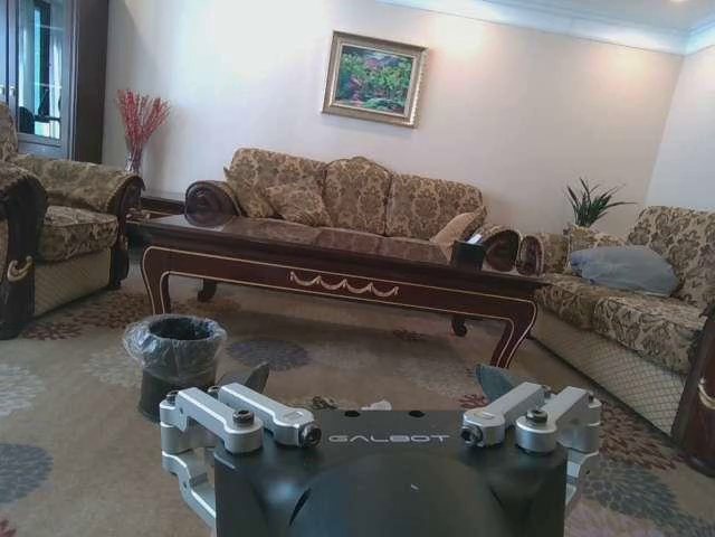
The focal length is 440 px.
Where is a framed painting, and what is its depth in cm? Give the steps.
Position in the image: (375, 75)
Edge pixels: (328, 72), (420, 86)
Size in pixels = √((420 - 328)² + (86 - 72)²) = 93 px
True size ≈ 77.5 cm
Depth = focal length · true size / size in pixels = 440 · 77.5 / 93 = 366.7 cm
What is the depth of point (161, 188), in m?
3.755
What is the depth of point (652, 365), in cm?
172.2
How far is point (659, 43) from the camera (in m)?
3.679
